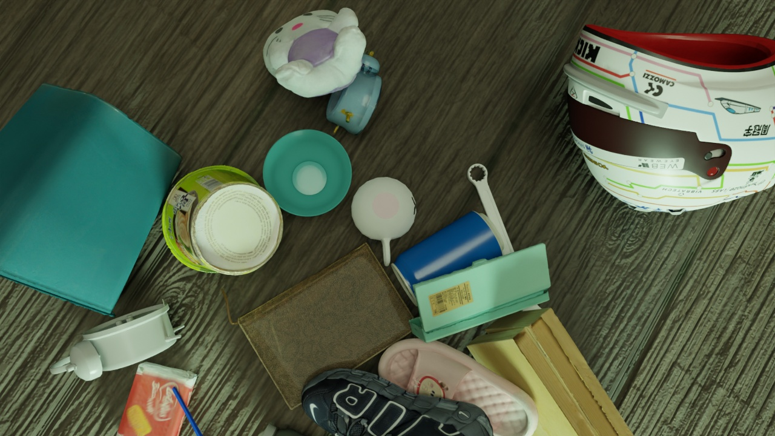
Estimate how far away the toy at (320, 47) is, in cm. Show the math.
Endpoints: (263, 48), (365, 48)
Physical size ≈ 13.7 cm
Size in the image = 365 − 263 = 102 px
Focal length ≈ 560 px
Distance from the camera = focal length × physical size ÷ size in the image = 560 × 13.7 ÷ 102 = 75.2 cm
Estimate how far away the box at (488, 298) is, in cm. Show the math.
Endpoints: (409, 322), (549, 271)
Physical size ≈ 19.9 cm
Size in the image = √((549 − 409)² + (322 − 271)²) = 149 px
Distance from the camera = focal length × physical size ÷ size in the image = 560 × 19.9 ÷ 149 = 74.8 cm
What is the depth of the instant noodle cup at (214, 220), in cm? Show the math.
Endpoints: (161, 220), (283, 220)
Physical size ≈ 15.8 cm
Size in the image = 283 − 161 = 122 px
Distance from the camera = focal length × physical size ÷ size in the image = 560 × 15.8 ÷ 122 = 72.5 cm
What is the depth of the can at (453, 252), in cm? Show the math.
Endpoints: (401, 284), (492, 229)
Physical size ≈ 14.8 cm
Size in the image = √((492 − 401)² + (284 − 229)²) = 106 px
Distance from the camera = focal length × physical size ÷ size in the image = 560 × 14.8 ÷ 106 = 78.2 cm
